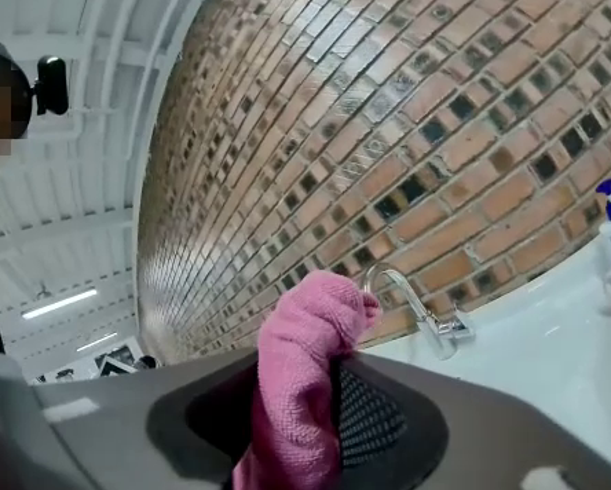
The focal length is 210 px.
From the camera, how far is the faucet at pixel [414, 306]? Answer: 37.9 centimetres, roughly.
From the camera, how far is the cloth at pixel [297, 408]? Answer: 7.2 centimetres, roughly.
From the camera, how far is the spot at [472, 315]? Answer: 37.0 centimetres, roughly.
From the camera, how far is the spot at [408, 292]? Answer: 38.0 centimetres, roughly.
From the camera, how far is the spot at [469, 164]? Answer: 32.3 centimetres, roughly.
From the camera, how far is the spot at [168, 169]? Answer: 107.1 centimetres, roughly.
